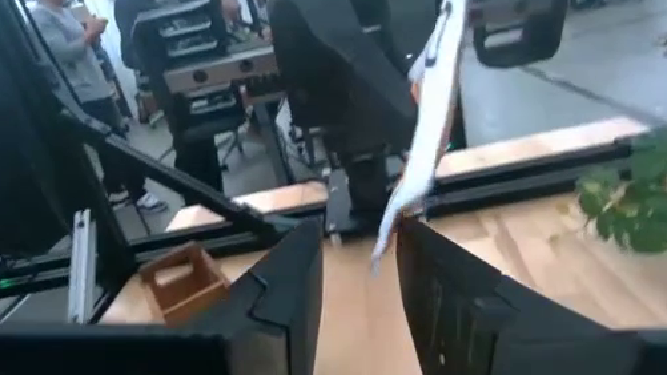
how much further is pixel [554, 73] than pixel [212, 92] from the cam about 3.226 m
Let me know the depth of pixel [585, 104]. about 2.784 m
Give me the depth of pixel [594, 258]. about 0.416 m
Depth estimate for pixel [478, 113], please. about 3.088 m
